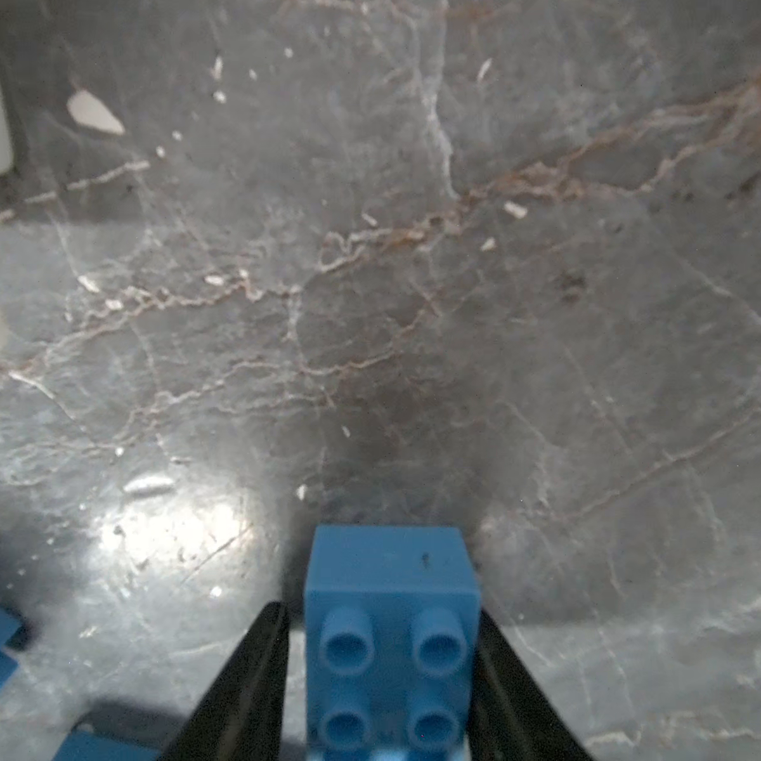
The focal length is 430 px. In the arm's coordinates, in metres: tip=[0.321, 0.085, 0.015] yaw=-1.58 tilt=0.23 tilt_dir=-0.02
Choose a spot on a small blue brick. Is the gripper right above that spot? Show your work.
Small blue brick: at (390, 652)
Going straight down, the gripper lands at: (372, 623)
Offset right in the image ≈ 0.004 m
Offset up in the image ≈ 0.008 m (measured parallel to the ground, though from here the point appears below the landing spot)
Image right, in the arm's axes = (cos(yaw), sin(yaw)) = (cos(-1.58), sin(-1.58)) = (-0.009, -1.000)
Image up, in the arm's axes = (-sin(yaw), cos(yaw)) = (1.000, -0.009)
Move = offset right × image right + offset up × image up = 0.004 × (-0.009, -1.000) + 0.008 × (1.000, -0.009) = (0.008, -0.004) m
Goal = tip + move = (0.321, 0.085) + (0.008, -0.004) = (0.329, 0.081) m
Length of the move = √(0.008² + (-0.004)²) = 0.009 m
Lined up (within 0.02 m)? 0.009 < 0.02, so yes
